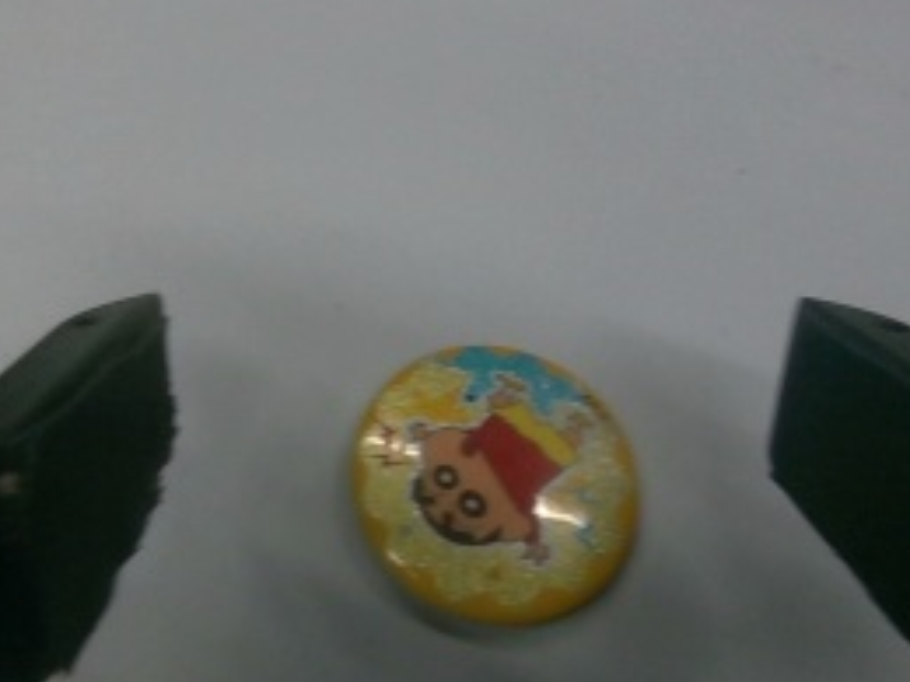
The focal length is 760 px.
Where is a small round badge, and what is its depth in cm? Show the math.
Pixel: (495, 480)
Endpoints: (355, 486), (635, 486)
Apparent span = 635 - 355 = 280 px
Actual span ≈ 4.4 cm
Distance from the camera = focal length × actual span / apparent span = 760 × 4.4 / 280 = 11.9 cm
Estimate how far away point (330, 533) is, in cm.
11.8
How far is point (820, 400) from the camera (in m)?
0.086
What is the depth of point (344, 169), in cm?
15.7
